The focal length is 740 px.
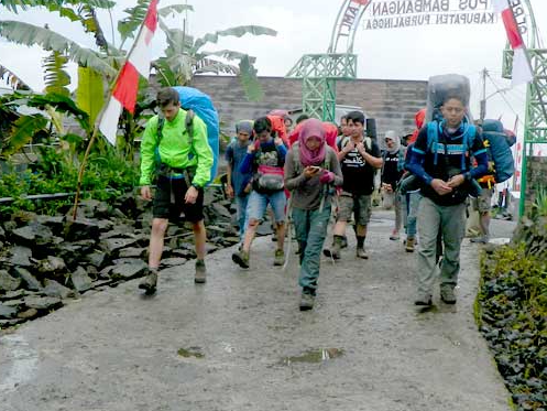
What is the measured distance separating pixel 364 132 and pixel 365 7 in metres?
9.89

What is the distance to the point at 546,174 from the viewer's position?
676 inches

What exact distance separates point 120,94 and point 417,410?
4566 mm

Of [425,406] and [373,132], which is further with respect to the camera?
[373,132]

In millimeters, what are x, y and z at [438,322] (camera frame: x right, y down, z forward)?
(1418, 1002, 6379)

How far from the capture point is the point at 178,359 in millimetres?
5353

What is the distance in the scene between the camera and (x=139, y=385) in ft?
15.8

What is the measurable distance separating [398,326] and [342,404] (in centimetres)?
188

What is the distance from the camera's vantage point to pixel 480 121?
10.1 meters

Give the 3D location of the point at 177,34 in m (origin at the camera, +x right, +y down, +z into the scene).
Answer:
(-1.96, -3.49, 15.02)

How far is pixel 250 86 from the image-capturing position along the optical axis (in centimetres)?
1419

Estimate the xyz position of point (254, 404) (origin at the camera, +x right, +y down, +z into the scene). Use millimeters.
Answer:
(-114, 1213, 4521)

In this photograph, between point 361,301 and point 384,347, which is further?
point 361,301

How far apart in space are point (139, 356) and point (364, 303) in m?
2.53

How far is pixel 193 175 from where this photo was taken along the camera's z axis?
281 inches

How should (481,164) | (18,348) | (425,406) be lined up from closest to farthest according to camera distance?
(425,406) < (18,348) < (481,164)

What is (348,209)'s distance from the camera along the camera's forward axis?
31.1 feet

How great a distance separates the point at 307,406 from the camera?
14.8 feet

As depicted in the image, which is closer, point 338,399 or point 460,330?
point 338,399

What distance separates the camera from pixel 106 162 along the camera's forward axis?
12.7m

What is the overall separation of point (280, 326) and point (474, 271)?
329cm

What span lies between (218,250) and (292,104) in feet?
51.1

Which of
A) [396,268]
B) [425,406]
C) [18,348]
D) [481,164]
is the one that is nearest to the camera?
[425,406]
